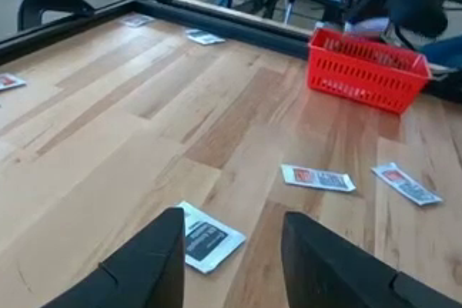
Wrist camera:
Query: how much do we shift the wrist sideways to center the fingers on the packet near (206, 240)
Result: 0.7 centimetres to the left.
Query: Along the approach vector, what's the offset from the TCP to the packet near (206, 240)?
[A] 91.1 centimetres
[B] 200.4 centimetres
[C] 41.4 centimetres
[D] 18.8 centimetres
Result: D
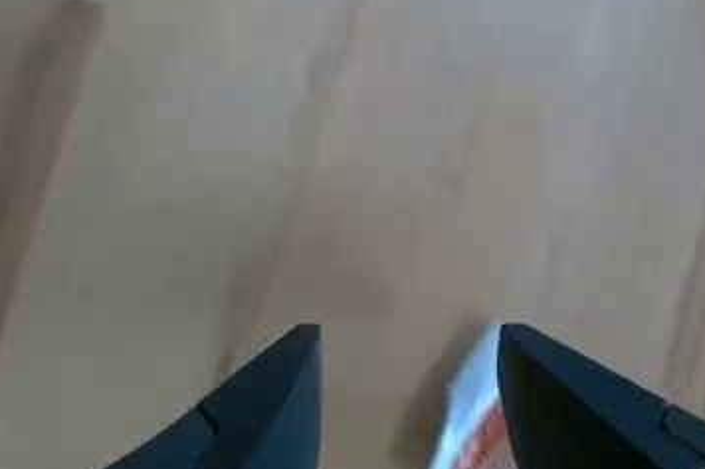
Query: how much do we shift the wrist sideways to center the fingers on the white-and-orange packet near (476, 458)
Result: 1.3 centimetres to the right.
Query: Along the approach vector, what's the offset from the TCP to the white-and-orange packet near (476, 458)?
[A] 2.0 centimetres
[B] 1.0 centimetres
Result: B
